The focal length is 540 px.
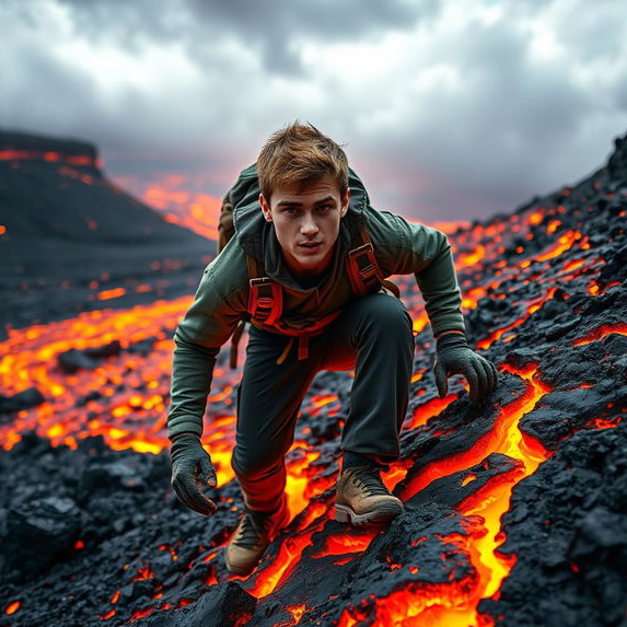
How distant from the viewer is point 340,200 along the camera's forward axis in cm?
288

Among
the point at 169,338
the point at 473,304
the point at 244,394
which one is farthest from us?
the point at 169,338

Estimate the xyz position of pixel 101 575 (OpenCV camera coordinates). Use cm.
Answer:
(-160, 197, 406)

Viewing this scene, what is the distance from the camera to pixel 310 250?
2.74 m

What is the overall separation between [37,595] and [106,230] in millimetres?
32403

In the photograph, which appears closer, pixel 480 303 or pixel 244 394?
pixel 244 394

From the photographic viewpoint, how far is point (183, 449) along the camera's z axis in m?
2.90

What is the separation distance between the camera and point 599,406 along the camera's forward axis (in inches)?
102

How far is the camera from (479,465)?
2723 mm

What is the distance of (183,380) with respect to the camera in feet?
9.99

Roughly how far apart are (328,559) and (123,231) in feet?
113

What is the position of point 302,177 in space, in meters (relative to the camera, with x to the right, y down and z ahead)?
(-0.05, -0.67, 2.68)

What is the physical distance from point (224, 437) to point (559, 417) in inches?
168

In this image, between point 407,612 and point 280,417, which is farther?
point 280,417

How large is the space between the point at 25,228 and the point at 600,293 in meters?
31.3

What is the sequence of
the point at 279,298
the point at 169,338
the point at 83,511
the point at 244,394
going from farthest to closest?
the point at 169,338
the point at 83,511
the point at 244,394
the point at 279,298

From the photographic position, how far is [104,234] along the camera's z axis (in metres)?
32.6

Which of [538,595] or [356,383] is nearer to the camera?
[538,595]

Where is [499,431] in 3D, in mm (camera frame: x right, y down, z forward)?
(1021, 649, 2981)

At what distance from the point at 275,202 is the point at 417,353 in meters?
3.12

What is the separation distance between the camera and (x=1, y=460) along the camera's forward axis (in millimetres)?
6955

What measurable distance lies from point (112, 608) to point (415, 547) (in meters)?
2.43

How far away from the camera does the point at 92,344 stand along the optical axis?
1207 cm
